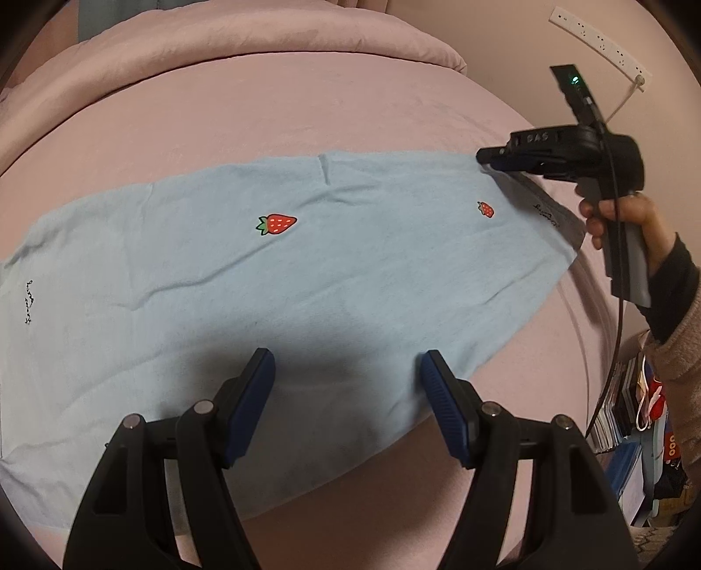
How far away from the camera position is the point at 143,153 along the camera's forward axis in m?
0.15

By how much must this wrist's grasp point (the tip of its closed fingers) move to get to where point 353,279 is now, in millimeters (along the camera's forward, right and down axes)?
(1, 1, -37)

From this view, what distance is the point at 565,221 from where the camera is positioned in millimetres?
233

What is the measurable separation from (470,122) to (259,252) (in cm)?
34.1

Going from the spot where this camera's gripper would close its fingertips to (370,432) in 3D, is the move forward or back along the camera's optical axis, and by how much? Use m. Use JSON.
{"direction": "back", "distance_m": 0.030}

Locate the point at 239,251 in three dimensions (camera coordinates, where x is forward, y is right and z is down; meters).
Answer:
(0.124, -0.055, -0.016)

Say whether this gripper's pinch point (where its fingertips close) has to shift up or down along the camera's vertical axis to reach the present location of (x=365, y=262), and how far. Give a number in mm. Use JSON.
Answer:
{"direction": "up", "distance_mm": 46}

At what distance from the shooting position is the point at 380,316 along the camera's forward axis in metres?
0.13

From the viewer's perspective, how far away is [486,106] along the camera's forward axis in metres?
0.38

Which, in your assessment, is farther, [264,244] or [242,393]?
[264,244]

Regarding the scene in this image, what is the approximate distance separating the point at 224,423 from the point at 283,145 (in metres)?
0.18

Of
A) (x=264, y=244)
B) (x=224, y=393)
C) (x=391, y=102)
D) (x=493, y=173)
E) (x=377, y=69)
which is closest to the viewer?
(x=224, y=393)

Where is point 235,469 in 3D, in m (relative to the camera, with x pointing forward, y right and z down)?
(0.082, -0.047, 0.074)

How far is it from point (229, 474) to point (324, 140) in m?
0.22

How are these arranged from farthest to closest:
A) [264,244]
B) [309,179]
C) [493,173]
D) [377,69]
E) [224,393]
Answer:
[377,69] > [493,173] > [309,179] > [264,244] > [224,393]

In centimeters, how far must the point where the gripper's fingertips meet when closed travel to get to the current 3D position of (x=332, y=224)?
7.0

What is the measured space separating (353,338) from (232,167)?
0.13 m

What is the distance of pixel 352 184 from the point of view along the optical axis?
0.547ft

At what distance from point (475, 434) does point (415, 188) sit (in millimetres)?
162

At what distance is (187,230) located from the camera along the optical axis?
12.2 cm

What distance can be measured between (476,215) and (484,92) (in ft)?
1.72

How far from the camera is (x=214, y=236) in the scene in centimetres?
12.4

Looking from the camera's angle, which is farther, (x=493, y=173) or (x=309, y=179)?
(x=493, y=173)

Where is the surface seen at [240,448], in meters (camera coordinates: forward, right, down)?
(0.067, -0.034, 0.050)

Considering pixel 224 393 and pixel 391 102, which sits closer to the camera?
pixel 224 393

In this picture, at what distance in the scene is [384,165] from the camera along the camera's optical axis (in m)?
0.19

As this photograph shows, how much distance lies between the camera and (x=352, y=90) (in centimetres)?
26.1
